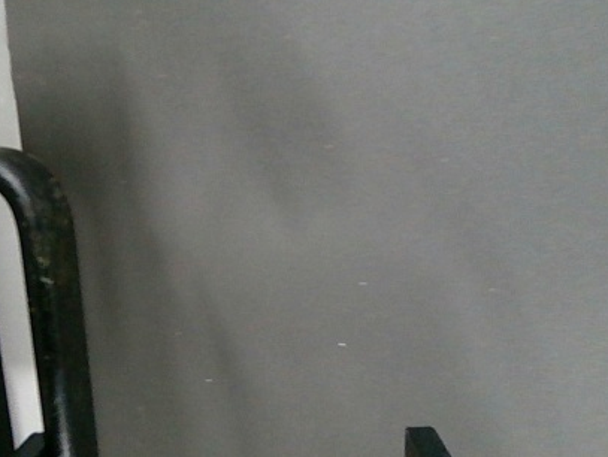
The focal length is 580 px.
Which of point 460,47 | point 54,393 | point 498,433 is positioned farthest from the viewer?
point 498,433

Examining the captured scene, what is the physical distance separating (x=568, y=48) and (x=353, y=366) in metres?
0.168

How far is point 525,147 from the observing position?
0.828ft

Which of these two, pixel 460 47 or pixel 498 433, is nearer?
pixel 460 47

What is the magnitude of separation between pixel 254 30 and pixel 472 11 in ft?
0.308

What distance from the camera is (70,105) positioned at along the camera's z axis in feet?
0.932

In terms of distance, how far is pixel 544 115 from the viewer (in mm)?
249

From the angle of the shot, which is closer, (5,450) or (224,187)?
(5,450)

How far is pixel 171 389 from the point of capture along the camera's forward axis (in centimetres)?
30.1

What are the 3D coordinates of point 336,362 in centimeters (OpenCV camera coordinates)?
(1.6, 6.6, 28.3)

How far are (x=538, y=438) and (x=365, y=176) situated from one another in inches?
5.79

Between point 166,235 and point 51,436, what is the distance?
163 millimetres

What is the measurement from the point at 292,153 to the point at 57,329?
0.162 meters

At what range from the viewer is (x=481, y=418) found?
0.902 ft

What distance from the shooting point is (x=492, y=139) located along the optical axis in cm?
25.4

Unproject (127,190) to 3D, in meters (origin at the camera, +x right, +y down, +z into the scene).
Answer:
(-0.088, -0.019, 0.286)

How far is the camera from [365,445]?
287mm

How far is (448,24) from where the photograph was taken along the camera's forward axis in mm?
249

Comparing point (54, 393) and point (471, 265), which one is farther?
point (471, 265)

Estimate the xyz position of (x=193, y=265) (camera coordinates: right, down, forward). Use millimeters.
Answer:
(-55, 18, 287)

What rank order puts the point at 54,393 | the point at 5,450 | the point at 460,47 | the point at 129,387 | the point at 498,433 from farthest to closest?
the point at 129,387, the point at 498,433, the point at 460,47, the point at 5,450, the point at 54,393

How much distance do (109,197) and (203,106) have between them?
0.068m

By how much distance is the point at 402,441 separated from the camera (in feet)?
0.930
